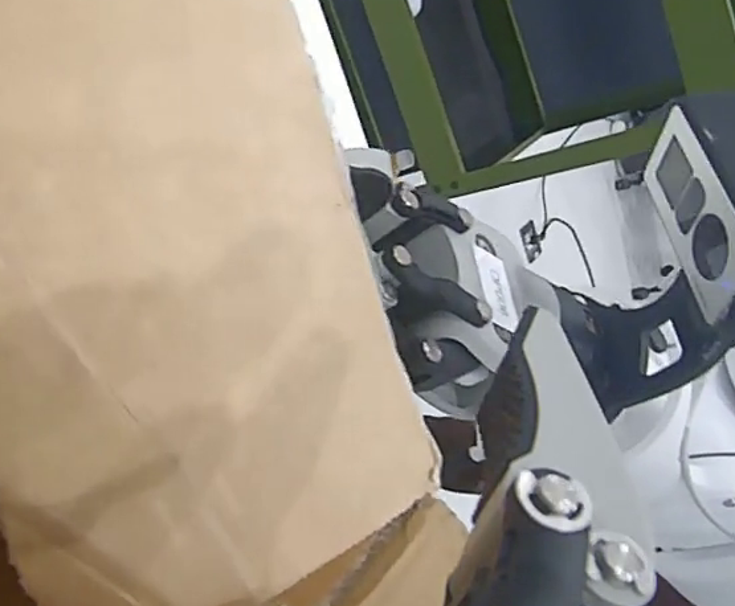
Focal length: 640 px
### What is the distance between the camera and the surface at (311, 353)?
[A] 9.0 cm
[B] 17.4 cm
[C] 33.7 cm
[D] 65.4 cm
[B]

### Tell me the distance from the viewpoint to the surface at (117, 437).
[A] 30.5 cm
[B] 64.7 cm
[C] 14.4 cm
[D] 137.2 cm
[C]

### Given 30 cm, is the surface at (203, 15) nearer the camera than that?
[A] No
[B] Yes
[B]

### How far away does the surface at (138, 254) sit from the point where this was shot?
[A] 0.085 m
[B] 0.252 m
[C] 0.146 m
[C]

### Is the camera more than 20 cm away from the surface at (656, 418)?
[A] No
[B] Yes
[B]

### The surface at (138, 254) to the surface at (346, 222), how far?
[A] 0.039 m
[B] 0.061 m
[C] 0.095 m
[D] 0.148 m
[B]

